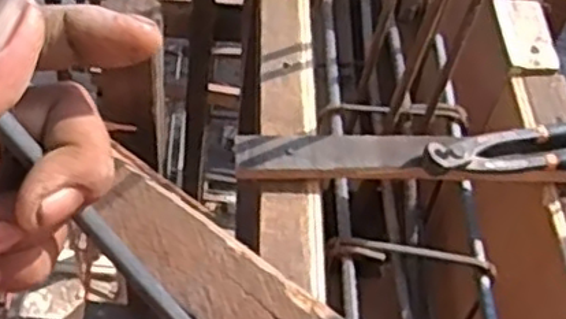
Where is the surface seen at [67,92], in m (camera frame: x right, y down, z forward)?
(-0.067, -0.021, 0.232)

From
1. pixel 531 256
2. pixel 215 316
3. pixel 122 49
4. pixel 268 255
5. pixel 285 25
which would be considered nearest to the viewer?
pixel 122 49

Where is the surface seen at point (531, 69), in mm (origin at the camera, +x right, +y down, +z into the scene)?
(242, -91, 801)

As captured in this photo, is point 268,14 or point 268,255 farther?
point 268,14

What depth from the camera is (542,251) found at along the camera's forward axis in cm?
71.2

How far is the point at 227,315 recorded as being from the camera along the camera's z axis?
552 millimetres

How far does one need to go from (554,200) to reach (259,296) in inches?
12.08

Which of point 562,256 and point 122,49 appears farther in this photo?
point 562,256

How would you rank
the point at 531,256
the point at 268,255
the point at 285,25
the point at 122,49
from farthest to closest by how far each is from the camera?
the point at 285,25 → the point at 531,256 → the point at 268,255 → the point at 122,49

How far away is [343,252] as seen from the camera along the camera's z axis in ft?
2.319

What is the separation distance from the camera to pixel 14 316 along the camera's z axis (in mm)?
1023

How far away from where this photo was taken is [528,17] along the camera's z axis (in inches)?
33.07

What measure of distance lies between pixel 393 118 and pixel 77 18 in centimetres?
59.8

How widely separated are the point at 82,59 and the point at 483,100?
2.214ft

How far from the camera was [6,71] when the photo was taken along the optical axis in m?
0.187

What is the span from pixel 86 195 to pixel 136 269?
0.043 m

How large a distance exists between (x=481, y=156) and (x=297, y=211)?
0.546ft

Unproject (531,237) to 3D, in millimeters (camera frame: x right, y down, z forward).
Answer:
(216, 68, 725)

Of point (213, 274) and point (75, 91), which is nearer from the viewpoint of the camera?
point (75, 91)

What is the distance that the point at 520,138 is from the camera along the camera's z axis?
70.4 cm

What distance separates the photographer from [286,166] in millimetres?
673

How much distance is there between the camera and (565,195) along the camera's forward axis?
72.5 cm

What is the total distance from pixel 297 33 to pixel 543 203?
28.0cm
